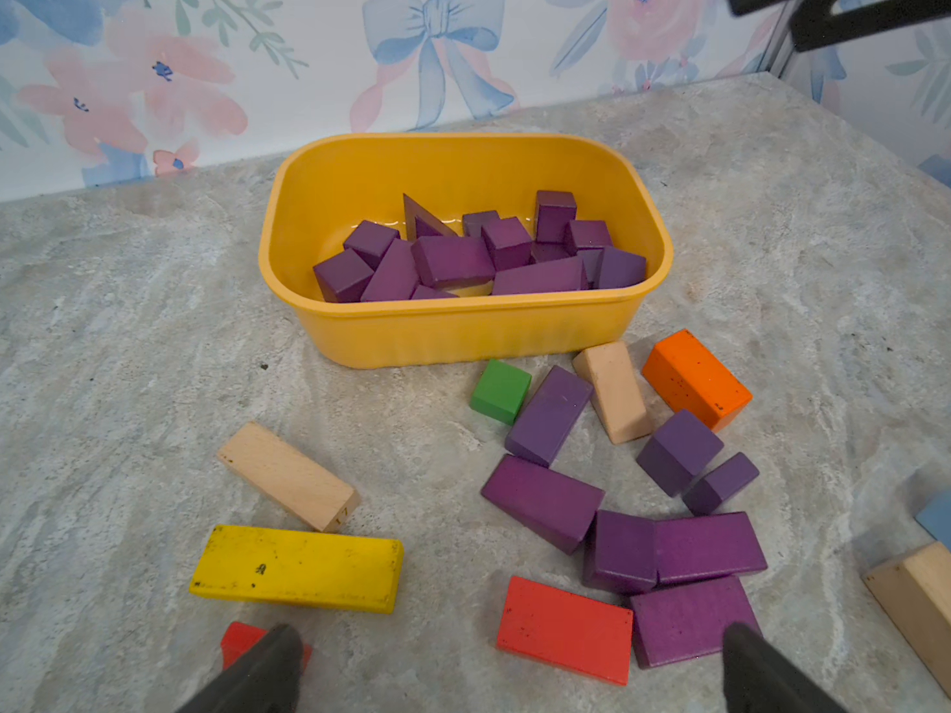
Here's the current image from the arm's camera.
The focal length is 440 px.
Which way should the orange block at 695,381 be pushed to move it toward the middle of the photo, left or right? left
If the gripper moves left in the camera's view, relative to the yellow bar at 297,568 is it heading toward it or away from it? toward it
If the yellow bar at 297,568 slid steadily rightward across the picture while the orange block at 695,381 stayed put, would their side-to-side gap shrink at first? yes
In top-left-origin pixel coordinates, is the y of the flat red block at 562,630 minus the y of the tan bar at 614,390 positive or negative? positive
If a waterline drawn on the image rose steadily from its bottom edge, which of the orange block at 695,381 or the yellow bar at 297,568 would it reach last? the orange block
